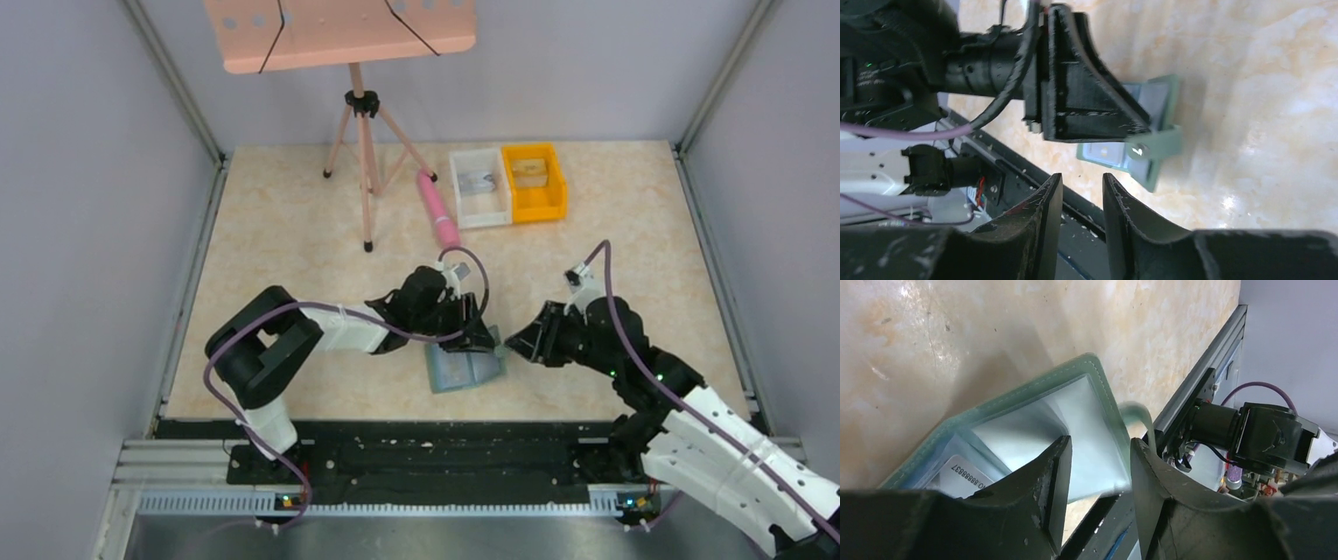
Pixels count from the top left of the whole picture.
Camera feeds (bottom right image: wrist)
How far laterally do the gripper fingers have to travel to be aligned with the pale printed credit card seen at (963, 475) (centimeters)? 6.7 to the left
